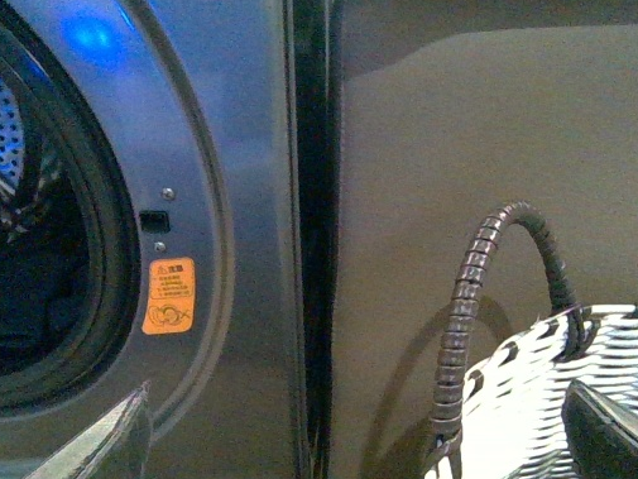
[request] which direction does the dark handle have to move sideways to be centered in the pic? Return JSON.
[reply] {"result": "left"}
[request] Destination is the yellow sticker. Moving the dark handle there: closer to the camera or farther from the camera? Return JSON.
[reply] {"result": "farther"}
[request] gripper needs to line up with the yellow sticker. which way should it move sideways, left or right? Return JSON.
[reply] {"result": "left"}
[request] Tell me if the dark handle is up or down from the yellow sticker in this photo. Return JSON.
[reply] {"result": "down"}
